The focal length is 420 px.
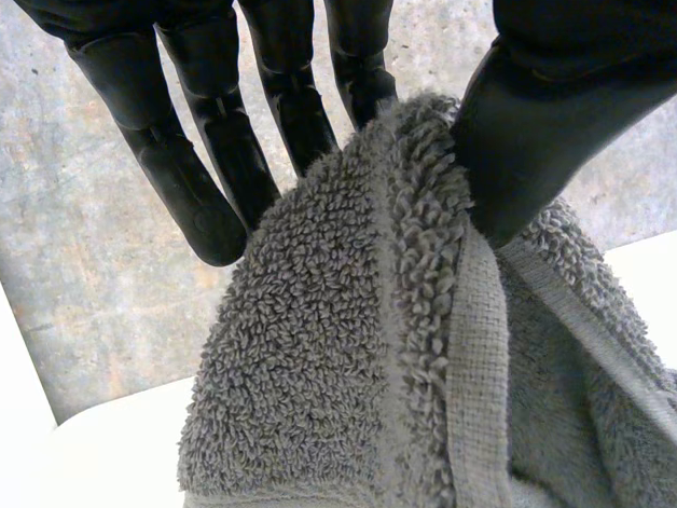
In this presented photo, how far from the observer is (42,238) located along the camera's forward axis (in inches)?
22.93

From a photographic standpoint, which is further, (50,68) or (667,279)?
(667,279)

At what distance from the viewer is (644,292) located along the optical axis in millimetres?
617

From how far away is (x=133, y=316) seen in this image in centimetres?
62.5

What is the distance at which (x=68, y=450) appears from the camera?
1.709 ft

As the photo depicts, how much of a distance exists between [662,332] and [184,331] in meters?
0.645

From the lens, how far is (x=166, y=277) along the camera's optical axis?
0.628m

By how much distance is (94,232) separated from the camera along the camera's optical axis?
59.6cm

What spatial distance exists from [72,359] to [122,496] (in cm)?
28.5

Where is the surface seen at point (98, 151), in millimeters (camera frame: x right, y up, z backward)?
(-331, 142, -583)

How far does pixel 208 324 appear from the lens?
65.3 centimetres

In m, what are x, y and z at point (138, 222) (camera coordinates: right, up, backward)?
(-0.287, 0.045, -0.608)

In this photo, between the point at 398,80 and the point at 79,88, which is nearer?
the point at 79,88

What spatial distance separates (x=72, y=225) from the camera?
0.589m

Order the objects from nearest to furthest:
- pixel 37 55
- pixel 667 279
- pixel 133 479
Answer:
pixel 133 479 → pixel 37 55 → pixel 667 279

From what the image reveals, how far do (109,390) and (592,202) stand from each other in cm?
89.4

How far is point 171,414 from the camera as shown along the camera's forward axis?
548mm

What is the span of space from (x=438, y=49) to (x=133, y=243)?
0.557 m

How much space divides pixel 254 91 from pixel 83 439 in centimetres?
52.4

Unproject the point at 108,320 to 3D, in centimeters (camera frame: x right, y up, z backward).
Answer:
(-33.8, -9.8, -61.8)

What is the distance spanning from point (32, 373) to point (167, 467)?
29.1 cm

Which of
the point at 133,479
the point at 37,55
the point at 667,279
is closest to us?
the point at 133,479

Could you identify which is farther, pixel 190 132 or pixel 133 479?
pixel 190 132
